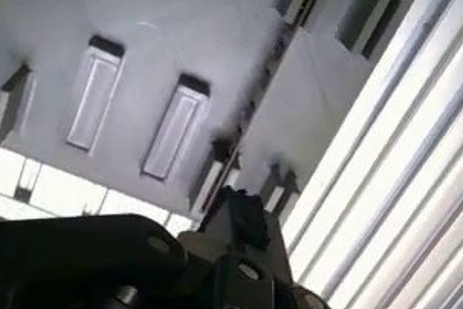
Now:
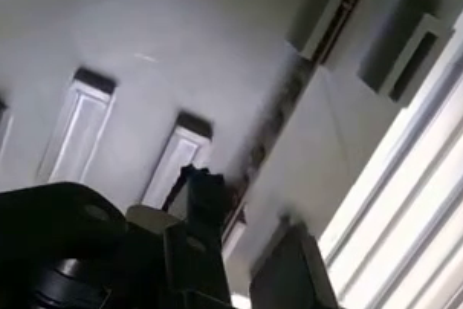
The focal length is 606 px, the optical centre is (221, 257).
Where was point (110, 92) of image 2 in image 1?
[120, 56]
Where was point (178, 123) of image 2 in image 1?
[179, 82]
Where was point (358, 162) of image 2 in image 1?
[338, 115]
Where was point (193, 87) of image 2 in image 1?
[192, 51]
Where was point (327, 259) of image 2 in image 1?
[315, 203]
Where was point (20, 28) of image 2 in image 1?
[41, 1]
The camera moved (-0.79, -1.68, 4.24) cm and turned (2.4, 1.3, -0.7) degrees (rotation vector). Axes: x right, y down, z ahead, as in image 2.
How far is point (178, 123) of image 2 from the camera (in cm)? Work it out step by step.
In image 1: (179, 82)
Lens distortion: small
Corrected for the turn = (179, 82) rotated by (-2.4, -1.3, 0.7) degrees = (168, 108)
Shift in y = 108 - 123 = -15 px
Pixels from centre = 108 - 257 = -149 px
Depth = (focal length · move down - pixels from centre · move ahead) / shift = (606 · (-1.68) - (-149) · 4.24) / (-15) = (-1018.08 - (-631.76)) / (-15) = -386.32 / (-15) = 25.8 cm
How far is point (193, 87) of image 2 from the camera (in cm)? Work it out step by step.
In image 1: (192, 51)
Lens distortion: small
Corrected for the turn = (192, 51) rotated by (-2.4, -1.3, 0.7) degrees = (181, 78)
Shift in x = 181 - 193 = -12 px
Pixels from centre = 181 - 221 = -40 px
Depth = (focal length · move right - pixels from centre · move ahead) / shift = (606 · (-0.79) - (-40) · 4.24) / (-12) = (-478.74 - (-169.6)) / (-12) = -309.14 / (-12) = 25.8 cm
